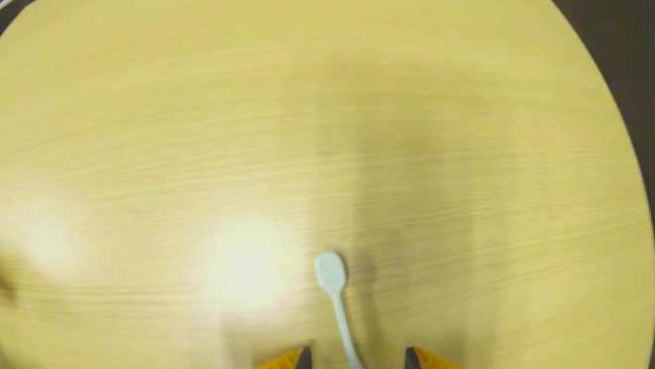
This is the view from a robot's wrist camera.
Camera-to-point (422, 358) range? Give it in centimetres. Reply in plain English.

From the lens, point (422, 358) is about 10.0 centimetres away.

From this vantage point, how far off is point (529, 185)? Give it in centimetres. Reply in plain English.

The range from the camera to point (529, 185) is 16.7 centimetres.

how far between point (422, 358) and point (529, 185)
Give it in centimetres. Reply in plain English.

Measured point to point, point (422, 358) and point (529, 185) are 13.4 centimetres apart.

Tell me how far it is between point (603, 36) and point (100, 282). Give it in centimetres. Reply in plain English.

In the real scene, point (603, 36) and point (100, 282) are separated by 42.6 centimetres, point to point.

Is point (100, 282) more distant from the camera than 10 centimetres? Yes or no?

yes

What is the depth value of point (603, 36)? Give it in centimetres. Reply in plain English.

In this image, the depth of point (603, 36) is roughly 16.4 centimetres.

